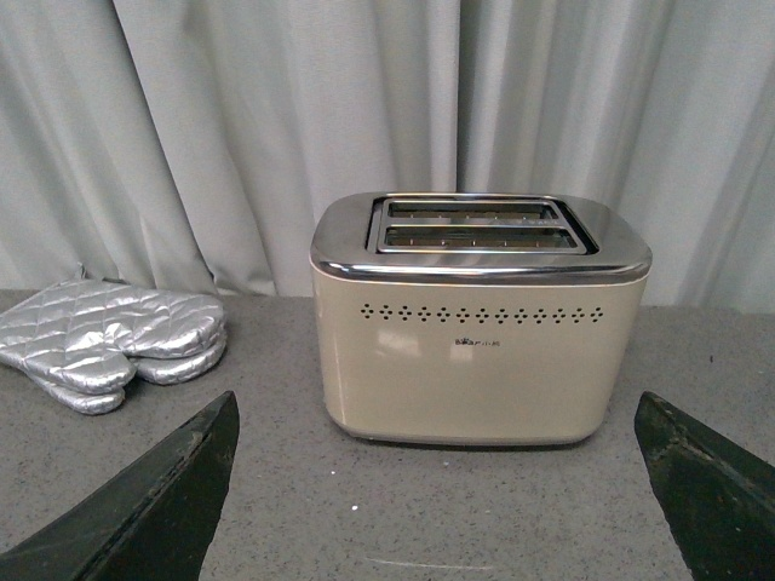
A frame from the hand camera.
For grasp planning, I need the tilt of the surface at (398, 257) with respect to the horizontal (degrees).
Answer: 4°
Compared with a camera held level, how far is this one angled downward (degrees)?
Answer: 31°
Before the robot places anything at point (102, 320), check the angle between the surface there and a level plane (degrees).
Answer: 6°
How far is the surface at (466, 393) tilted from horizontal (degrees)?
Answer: 90°
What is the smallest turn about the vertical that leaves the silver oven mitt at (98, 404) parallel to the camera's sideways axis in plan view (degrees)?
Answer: 8°
